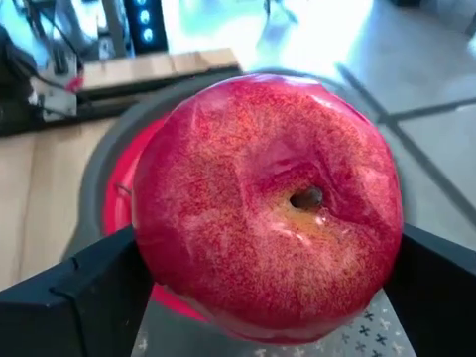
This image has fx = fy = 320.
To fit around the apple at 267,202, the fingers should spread 70 mm.
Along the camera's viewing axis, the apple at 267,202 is 79 mm out.
